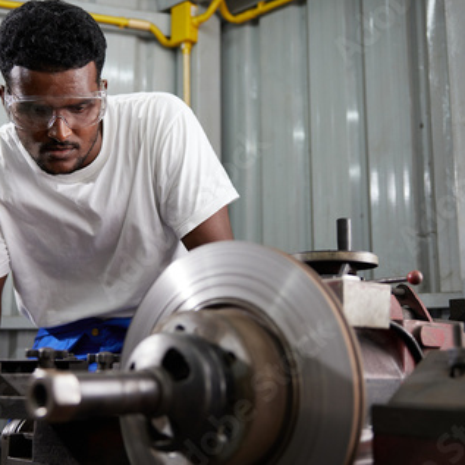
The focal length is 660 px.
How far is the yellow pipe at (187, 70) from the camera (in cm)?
329.1
